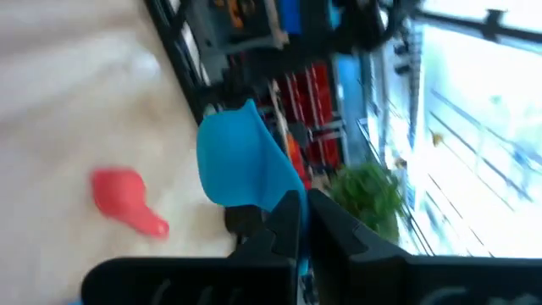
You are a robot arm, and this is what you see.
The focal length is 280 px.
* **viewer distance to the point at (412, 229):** 431 centimeters
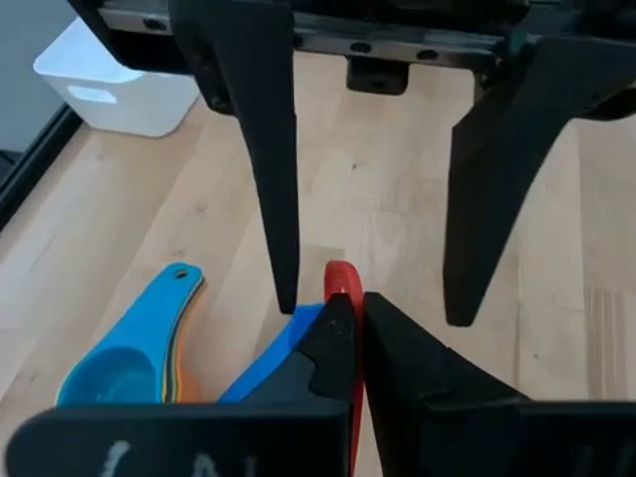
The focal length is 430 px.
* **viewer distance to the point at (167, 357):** 27 centimeters
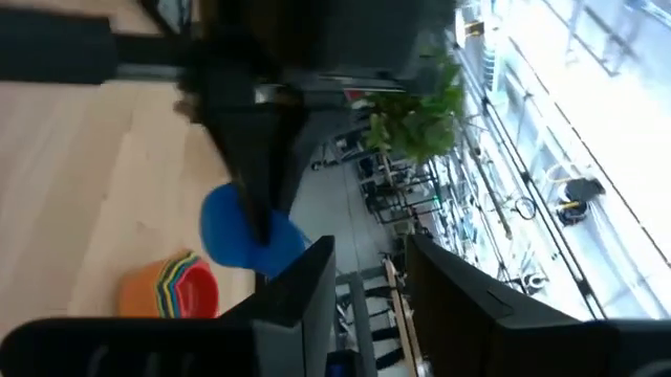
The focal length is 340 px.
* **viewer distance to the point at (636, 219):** 298 centimeters
